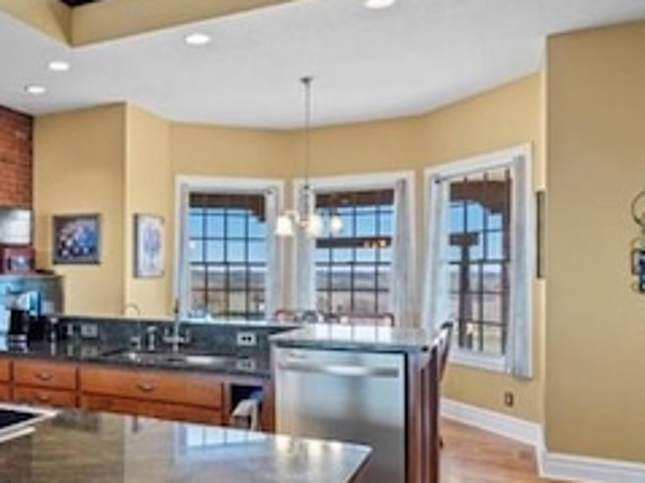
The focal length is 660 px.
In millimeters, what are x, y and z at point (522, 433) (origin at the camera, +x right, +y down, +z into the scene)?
(1498, 1571, 5854)

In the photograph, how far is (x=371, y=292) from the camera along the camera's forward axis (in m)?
7.15

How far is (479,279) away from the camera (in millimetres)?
6489

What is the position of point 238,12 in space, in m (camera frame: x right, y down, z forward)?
(-0.55, -1.38, 4.00)

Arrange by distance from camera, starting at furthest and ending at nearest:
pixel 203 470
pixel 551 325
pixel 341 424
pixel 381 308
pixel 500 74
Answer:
1. pixel 381 308
2. pixel 500 74
3. pixel 551 325
4. pixel 341 424
5. pixel 203 470

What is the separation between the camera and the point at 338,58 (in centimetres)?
501

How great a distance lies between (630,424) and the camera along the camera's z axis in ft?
15.3

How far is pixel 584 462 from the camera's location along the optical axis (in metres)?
4.69

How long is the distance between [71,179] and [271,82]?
2.10 m

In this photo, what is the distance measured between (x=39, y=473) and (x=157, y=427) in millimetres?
536

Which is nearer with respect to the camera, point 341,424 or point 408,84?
point 341,424

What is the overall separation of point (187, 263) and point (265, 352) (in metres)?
3.20

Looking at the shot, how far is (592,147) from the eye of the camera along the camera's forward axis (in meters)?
4.79

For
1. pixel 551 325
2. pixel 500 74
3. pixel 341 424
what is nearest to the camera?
pixel 341 424

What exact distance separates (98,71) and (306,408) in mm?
3144

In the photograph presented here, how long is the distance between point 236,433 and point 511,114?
187 inches

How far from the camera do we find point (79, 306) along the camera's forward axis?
584 centimetres

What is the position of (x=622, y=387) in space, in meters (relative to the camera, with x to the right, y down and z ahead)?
(1.77, 0.93, 4.70)

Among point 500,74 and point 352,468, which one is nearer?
point 352,468

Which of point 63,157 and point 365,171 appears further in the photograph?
point 365,171

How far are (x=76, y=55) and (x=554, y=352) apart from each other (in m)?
3.83

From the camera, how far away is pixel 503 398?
610 centimetres

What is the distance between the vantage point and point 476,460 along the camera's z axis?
5.13 meters
